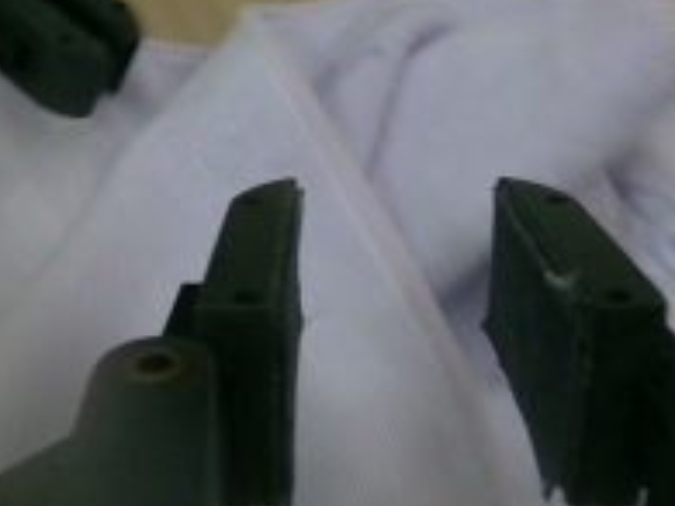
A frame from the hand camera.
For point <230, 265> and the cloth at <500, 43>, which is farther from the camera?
the cloth at <500, 43>

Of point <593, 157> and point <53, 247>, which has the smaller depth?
point <593, 157>

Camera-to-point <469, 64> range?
~7.6 inches

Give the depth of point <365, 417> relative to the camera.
~6.0 inches

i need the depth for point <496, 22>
~7.8 inches

